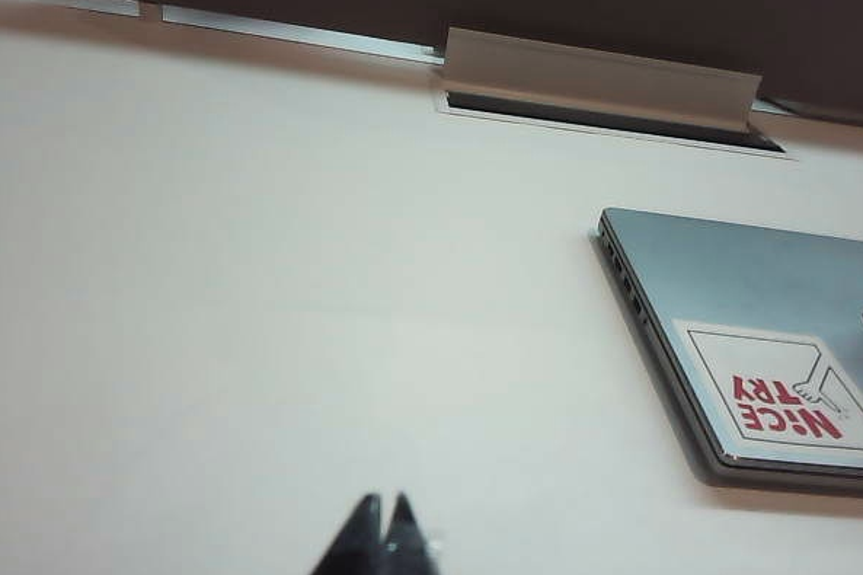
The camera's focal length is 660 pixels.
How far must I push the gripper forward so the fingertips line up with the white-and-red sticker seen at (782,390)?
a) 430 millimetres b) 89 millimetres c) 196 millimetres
c
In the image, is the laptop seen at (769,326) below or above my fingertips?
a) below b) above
b
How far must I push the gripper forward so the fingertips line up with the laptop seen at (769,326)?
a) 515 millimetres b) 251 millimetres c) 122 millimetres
b
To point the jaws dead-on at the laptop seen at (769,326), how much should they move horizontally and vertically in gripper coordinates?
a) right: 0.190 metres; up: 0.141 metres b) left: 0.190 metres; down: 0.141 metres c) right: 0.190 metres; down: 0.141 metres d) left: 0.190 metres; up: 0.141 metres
c
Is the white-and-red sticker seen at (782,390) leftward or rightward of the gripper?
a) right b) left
a
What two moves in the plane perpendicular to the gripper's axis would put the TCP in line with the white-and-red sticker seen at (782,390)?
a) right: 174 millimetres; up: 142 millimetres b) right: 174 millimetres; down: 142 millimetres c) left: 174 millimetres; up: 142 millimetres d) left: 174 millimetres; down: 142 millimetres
b
